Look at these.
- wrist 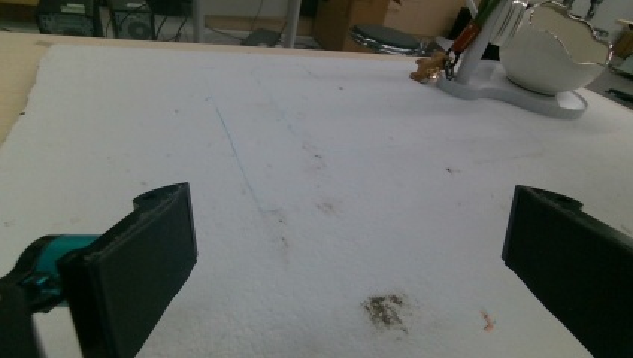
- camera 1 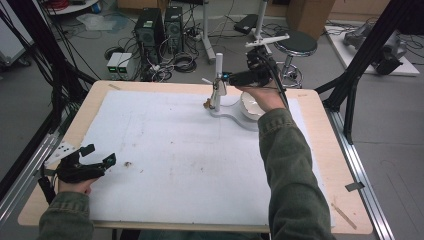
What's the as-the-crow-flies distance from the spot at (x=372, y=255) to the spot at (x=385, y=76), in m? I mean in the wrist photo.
~0.302 m
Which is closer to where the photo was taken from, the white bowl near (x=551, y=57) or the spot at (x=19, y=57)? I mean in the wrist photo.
the spot at (x=19, y=57)
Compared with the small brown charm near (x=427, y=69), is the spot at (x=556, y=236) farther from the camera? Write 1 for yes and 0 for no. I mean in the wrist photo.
0
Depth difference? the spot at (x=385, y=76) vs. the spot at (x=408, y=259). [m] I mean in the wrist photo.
~0.235 m
